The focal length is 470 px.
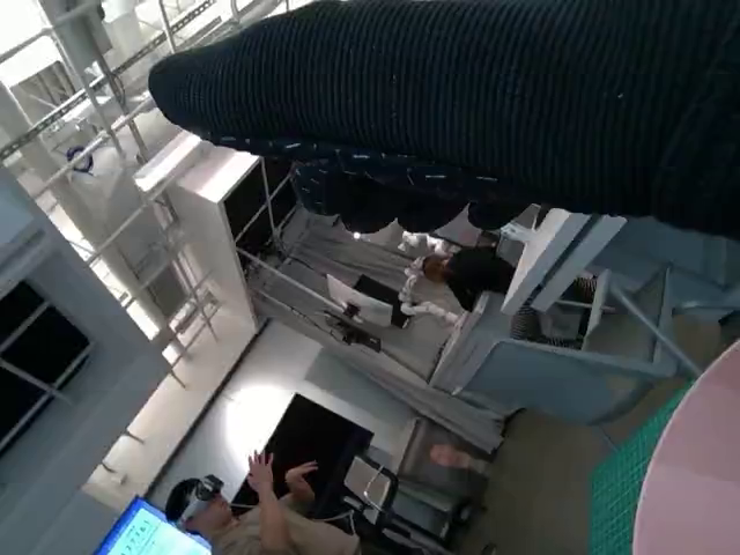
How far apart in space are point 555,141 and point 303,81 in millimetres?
40

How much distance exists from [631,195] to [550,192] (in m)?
0.011

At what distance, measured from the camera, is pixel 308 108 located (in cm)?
7.7

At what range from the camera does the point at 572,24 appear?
2.37 inches

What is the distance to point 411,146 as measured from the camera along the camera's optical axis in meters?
0.073

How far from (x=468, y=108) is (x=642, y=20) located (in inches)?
0.89

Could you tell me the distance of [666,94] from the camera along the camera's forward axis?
0.183ft

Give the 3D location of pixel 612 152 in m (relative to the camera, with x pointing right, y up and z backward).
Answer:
(0.032, 0.016, -0.062)

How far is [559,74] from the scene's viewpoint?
0.061m

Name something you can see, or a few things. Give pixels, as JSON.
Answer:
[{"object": "person", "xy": [236, 520]}]

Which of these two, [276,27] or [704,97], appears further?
[276,27]

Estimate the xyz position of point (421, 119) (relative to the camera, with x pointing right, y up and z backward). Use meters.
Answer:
(0.008, 0.024, -0.071)

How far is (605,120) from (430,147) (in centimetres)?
2.4

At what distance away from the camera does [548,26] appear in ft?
0.201

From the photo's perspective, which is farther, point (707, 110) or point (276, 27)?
point (276, 27)

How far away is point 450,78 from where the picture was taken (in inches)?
2.62

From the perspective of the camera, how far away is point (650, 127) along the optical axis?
0.058 m
